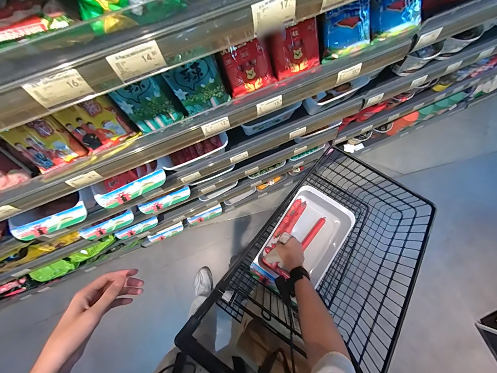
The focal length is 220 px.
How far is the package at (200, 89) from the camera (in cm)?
41.6
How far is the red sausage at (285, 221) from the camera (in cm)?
78.5
